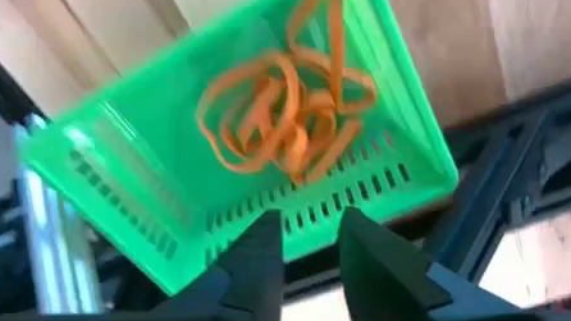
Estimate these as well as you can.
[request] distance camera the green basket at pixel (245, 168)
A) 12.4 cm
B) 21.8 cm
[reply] B
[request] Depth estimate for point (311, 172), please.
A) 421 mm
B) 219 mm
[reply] B
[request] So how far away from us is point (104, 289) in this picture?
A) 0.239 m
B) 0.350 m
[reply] A
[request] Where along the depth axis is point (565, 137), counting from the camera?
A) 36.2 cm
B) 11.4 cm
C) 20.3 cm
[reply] C
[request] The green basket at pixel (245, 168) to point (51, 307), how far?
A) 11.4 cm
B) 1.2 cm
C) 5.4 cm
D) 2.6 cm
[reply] A
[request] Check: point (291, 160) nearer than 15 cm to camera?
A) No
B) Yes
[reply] A
